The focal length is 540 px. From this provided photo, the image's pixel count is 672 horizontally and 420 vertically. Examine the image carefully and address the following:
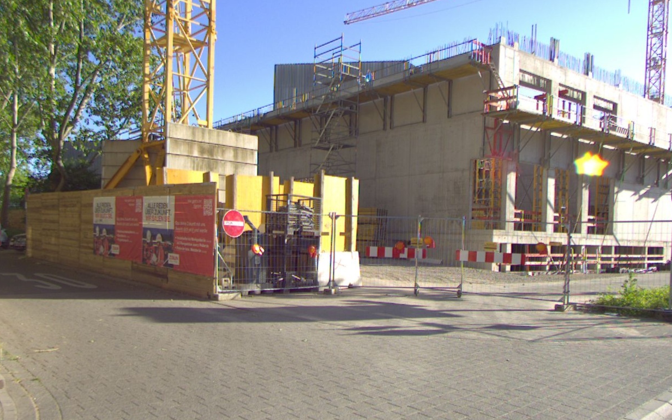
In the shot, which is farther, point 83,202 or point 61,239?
point 61,239

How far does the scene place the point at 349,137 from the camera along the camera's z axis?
122ft

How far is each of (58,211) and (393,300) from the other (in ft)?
42.0

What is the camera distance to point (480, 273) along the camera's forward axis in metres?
24.9

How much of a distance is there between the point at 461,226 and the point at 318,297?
755 inches

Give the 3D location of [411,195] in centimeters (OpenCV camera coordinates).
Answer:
(432, -82, 3285)

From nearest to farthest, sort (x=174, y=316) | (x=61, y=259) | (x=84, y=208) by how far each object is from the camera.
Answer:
(x=174, y=316) → (x=84, y=208) → (x=61, y=259)

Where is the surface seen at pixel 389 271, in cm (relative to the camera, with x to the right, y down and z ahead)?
(201, 230, 2126)

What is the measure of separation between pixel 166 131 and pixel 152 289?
6681 mm

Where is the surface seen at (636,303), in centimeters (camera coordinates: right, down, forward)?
(667, 205, 1302)

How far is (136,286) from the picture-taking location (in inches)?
503

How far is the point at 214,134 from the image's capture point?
61.4ft

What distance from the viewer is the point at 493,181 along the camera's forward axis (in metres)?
39.0

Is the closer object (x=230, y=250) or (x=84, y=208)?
(x=230, y=250)

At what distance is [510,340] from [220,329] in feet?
14.1

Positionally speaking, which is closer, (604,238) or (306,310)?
(306,310)

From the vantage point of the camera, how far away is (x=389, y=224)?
34.0 m

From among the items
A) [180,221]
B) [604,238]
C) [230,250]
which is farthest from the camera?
[604,238]

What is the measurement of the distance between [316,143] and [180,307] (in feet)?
82.8

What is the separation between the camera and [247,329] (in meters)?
7.90

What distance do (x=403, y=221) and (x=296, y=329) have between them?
25413mm

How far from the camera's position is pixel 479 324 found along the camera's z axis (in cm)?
958

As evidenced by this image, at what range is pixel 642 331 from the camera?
10.0 meters
